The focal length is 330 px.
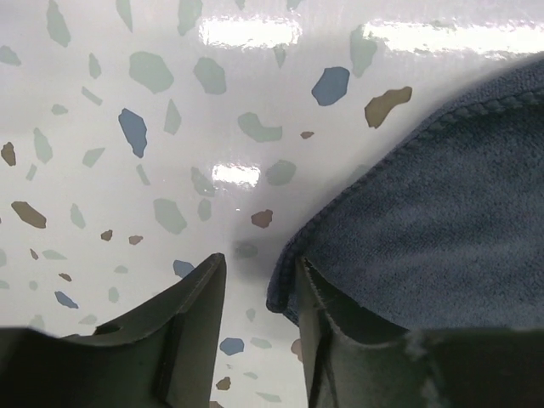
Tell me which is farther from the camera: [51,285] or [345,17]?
[51,285]

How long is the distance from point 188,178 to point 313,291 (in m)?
0.084

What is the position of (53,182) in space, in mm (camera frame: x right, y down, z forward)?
(-115, -13, 168)

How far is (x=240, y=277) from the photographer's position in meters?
0.167

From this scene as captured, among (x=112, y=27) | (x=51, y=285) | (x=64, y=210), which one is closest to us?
(x=112, y=27)

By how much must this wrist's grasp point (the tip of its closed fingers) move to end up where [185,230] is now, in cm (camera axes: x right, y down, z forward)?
(-3.7, -1.3, 1.5)

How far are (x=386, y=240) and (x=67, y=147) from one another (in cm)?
15.5

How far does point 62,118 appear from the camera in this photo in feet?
0.504

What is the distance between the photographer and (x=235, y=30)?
0.414ft

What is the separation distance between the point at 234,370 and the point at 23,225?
144 millimetres

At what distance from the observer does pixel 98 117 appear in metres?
0.150

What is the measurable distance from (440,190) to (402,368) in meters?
0.106

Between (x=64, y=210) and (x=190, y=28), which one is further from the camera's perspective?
(x=64, y=210)

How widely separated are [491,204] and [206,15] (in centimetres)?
13.0

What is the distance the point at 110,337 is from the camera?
0.204 ft

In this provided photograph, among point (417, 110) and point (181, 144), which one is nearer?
point (417, 110)

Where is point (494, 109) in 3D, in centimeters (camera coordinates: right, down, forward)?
(7.4, -3.3, 11.1)

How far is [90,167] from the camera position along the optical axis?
161 mm

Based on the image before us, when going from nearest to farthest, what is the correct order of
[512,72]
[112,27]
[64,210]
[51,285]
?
[512,72]
[112,27]
[64,210]
[51,285]

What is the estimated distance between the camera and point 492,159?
119mm

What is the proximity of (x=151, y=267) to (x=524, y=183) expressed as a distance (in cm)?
17.2

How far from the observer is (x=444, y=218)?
0.129m

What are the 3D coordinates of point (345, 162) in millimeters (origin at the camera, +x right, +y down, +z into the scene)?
(28, -18, 137)

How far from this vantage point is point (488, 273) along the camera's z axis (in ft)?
0.439

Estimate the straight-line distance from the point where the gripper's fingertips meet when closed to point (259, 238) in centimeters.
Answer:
1.3

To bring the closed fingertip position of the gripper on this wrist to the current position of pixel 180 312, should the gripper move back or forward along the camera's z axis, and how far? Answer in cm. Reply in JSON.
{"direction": "back", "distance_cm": 6.6}

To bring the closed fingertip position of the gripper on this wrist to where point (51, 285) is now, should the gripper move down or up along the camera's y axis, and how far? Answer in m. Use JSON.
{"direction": "down", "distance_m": 0.022}
